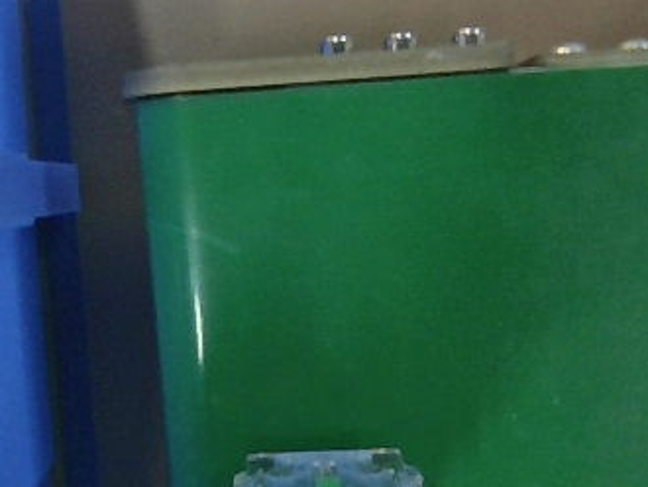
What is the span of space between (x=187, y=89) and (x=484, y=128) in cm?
6.2

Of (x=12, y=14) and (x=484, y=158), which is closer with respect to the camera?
(x=484, y=158)

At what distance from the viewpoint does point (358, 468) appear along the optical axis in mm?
179

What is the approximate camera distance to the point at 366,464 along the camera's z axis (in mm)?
181

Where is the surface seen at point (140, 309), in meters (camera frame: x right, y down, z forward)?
(-0.053, 0.019, 0.261)

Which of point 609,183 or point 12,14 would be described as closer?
point 609,183

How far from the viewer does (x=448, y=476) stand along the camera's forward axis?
0.652 ft

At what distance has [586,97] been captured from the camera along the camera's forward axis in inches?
7.68

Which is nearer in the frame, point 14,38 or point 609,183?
point 609,183

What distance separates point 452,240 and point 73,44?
126 millimetres

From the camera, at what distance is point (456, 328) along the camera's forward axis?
0.646ft

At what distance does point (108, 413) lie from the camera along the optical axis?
0.262 metres

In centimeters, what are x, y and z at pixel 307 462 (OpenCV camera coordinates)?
(-0.3, 4.5, 18.4)

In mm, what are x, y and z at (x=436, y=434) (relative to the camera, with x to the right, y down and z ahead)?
(25, 42, 198)

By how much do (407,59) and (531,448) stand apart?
0.088 meters

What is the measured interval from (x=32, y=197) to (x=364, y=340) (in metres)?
0.081

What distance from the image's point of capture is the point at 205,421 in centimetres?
19.4

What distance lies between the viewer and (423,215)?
0.637ft

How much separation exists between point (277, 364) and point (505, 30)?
0.413 feet

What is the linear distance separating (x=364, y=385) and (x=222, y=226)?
1.80 inches

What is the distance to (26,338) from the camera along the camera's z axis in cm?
23.2
